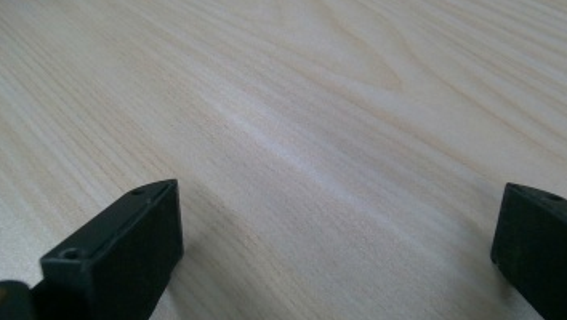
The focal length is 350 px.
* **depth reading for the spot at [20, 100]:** 13 cm.
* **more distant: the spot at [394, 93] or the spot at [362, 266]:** The spot at [394, 93].
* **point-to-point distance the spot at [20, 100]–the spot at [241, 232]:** 10 cm.
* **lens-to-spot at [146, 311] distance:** 7 cm.
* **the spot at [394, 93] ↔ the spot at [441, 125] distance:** 2 cm.
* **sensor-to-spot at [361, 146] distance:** 12 cm.
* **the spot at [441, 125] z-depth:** 12 cm.
